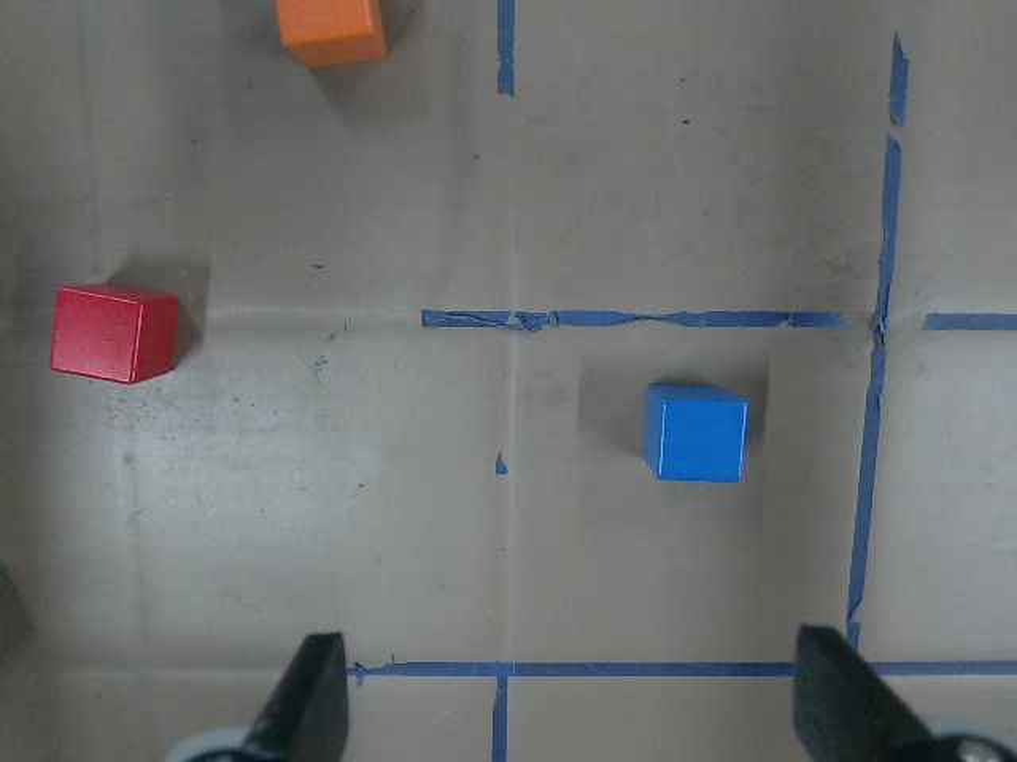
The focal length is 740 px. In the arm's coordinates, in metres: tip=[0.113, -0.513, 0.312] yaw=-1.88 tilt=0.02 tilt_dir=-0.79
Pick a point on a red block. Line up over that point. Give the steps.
Red block: pixel (115, 334)
Where the gripper would land: (527, 425)
Error right in the image ≈ -0.233 m
Error up in the image ≈ 0.064 m
Image right, in the arm's axes = (cos(yaw), sin(yaw)) = (cos(-1.88), sin(-1.88)) = (-0.304, -0.953)
Image up, in the arm's axes = (-sin(yaw), cos(yaw)) = (0.953, -0.304)
Move = error right × image right + error up × image up = -0.233 × (-0.304, -0.953) + 0.064 × (0.953, -0.304) = (0.132, 0.203) m
New position = tip + move = (0.113, -0.513) + (0.132, 0.203) = (0.245, -0.310) m
Length of the move = √(0.132² + 0.203²) = 0.242 m
Lined up before the move (within 0.02 m)? 0.242 ≥ 0.02, so no
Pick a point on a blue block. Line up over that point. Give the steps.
Blue block: pixel (693, 443)
Where the gripper would land: (527, 425)
Error right in the image ≈ 0.094 m
Error up in the image ≈ -0.005 m
Image right, in the arm's axes = (cos(yaw), sin(yaw)) = (cos(-1.88), sin(-1.88)) = (-0.304, -0.953)
Image up, in the arm's axes = (-sin(yaw), cos(yaw)) = (0.953, -0.304)
Move = error right × image right + error up × image up = 0.094 × (-0.304, -0.953) + (-0.005) × (0.953, -0.304) = (-0.033, -0.088) m
New position = tip + move = (0.113, -0.513) + (-0.033, -0.088) = (0.080, -0.601) m
Length of the move = √((-0.033)² + (-0.088)²) = 0.094 m
Lined up before the move (within 0.02 m)? 0.094 ≥ 0.02, so no
